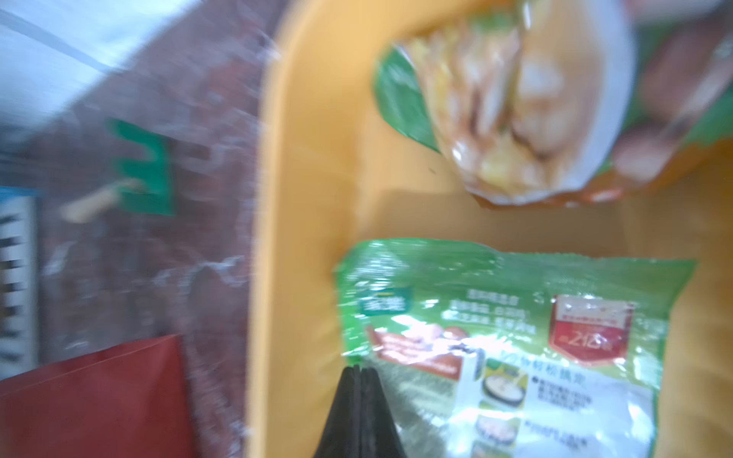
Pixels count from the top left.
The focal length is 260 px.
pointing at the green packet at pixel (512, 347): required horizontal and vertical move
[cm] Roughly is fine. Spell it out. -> right six centimetres and up zero centimetres
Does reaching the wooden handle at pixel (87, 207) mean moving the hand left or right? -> left
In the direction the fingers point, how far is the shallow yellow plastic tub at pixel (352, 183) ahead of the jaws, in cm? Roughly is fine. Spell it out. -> eight centimetres
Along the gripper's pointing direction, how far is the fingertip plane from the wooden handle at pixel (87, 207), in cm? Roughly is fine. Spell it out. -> eighteen centimetres
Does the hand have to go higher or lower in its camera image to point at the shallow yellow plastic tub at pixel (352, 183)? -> up
